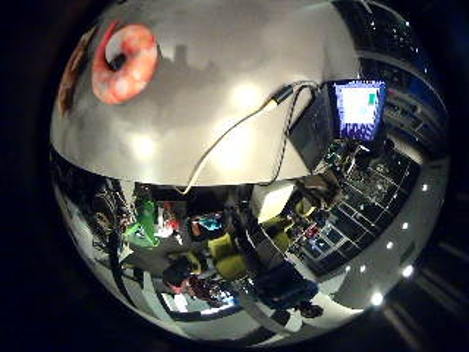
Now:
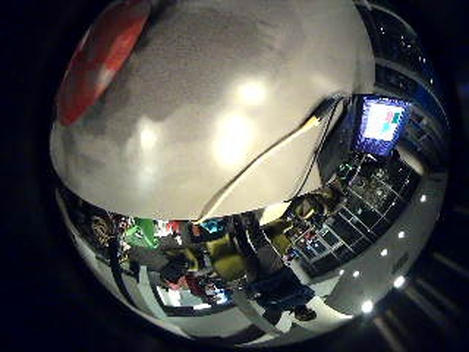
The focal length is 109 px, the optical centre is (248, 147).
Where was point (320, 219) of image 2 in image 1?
[321, 216]
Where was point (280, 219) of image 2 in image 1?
[280, 217]
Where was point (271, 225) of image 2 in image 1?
[272, 224]
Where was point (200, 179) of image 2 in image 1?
[185, 146]
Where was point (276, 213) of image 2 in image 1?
[274, 210]
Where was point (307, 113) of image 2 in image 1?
[266, 98]
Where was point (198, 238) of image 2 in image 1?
[198, 237]
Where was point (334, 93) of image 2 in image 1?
[298, 80]
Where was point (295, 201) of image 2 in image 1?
[293, 199]
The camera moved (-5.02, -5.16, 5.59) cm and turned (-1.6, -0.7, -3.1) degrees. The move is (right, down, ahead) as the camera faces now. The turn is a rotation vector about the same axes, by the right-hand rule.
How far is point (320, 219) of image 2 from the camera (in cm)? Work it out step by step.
Same point in image 1: (321, 216)
Lens distortion: too large to triangulate
Depth by eye ≈ 370.4 cm
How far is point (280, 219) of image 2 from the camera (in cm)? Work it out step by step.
Same point in image 1: (280, 217)
Lens distortion: too large to triangulate
Depth by eye ≈ 212.3 cm
